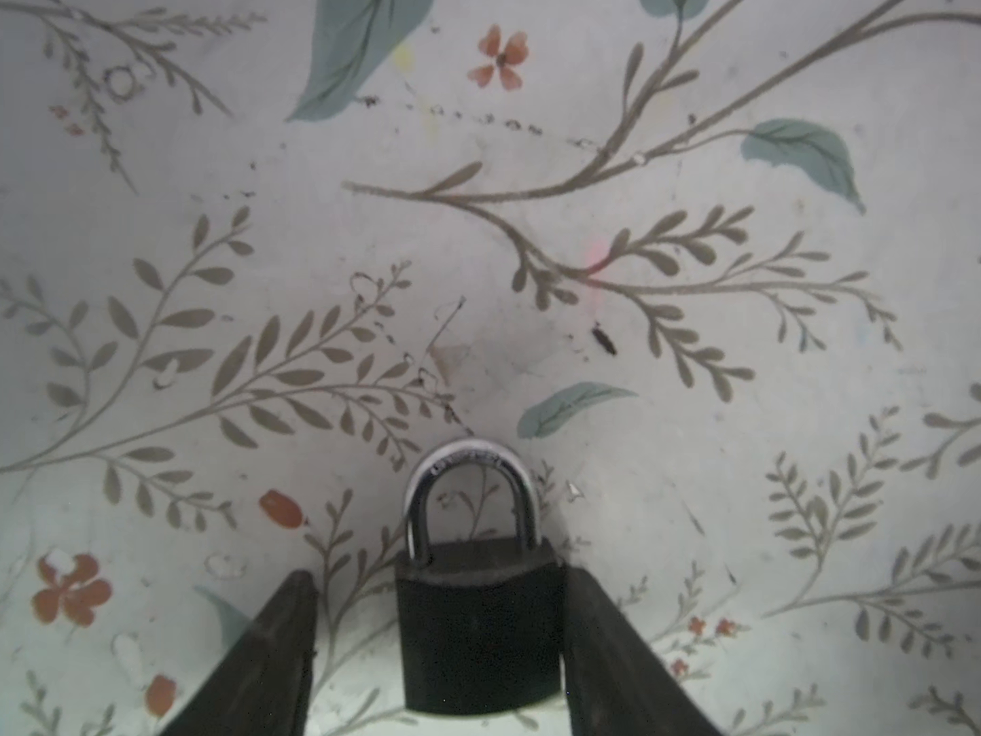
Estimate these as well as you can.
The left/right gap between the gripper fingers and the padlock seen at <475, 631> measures 0.3 in to the right.
